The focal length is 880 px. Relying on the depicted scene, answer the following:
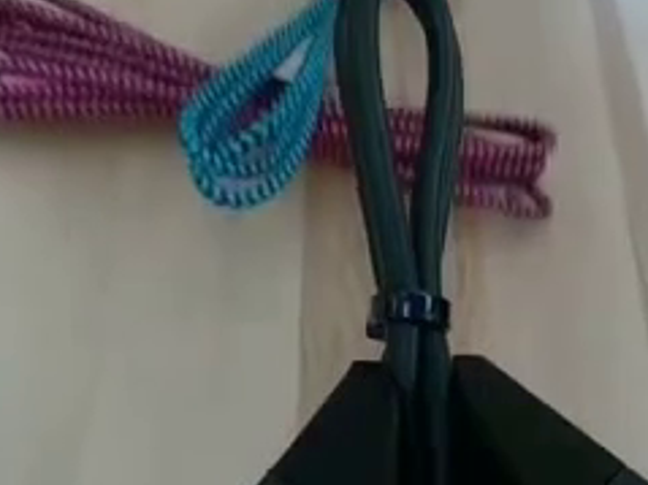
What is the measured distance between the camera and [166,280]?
0.637 ft

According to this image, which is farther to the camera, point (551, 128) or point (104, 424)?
point (551, 128)

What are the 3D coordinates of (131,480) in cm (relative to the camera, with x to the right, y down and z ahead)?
(-3.8, 4.7, 17.2)

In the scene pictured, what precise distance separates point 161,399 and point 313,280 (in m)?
0.045

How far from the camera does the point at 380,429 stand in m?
0.083

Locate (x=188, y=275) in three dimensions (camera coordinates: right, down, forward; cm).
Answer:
(-3.0, 0.7, 19.6)

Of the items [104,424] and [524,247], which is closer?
[104,424]

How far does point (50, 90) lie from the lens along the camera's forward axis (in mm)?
197

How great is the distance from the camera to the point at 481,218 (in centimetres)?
22.5

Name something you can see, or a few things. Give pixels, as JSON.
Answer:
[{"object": "black cable", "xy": [399, 107]}, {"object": "teal cable", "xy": [280, 107]}, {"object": "small tie", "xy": [402, 318]}]

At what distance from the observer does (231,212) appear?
0.677 feet

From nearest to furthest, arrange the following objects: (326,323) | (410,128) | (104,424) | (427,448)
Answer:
1. (427,448)
2. (104,424)
3. (326,323)
4. (410,128)

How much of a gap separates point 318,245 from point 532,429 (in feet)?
0.420

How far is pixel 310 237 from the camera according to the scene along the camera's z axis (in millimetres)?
209

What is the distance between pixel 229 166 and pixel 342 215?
3.7cm

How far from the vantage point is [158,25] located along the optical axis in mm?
227

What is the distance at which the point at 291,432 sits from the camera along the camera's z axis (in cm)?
18.5

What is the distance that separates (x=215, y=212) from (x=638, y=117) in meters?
0.133
